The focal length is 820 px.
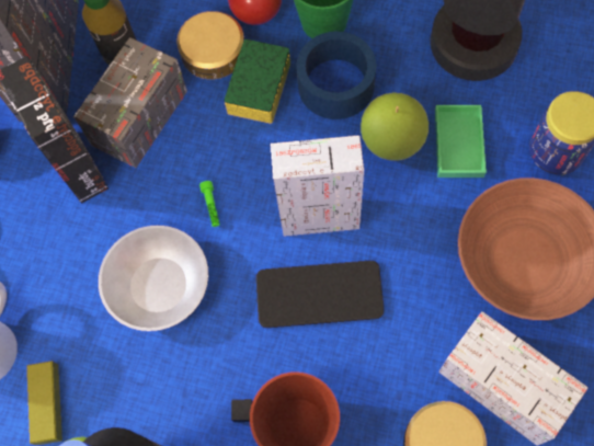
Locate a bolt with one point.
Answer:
(209, 202)

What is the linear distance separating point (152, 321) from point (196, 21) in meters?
0.39

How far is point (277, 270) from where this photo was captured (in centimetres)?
95.3

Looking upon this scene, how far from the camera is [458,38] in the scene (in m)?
1.01

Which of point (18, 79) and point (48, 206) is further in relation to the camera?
point (48, 206)

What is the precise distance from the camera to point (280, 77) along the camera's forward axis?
1013 mm

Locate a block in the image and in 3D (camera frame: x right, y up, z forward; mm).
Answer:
(44, 403), at (-276, -197, 895)

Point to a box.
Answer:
[50,128]

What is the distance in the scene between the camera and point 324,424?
887mm

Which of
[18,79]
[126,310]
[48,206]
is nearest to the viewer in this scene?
[18,79]

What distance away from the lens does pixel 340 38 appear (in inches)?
39.97

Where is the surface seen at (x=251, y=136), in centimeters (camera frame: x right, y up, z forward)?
(-5.7, 10.9, 102.6)

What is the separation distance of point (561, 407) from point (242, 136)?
49.4 cm

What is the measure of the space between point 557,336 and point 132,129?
0.55 m

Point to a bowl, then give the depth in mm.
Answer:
(152,277), 961 mm

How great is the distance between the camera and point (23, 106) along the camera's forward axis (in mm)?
852

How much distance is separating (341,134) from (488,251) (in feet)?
0.76

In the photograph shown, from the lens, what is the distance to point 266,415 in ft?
2.87

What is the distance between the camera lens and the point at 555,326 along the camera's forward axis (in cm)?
92.3

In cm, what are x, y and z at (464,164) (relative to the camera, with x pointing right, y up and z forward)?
(20.5, 7.1, 99.6)
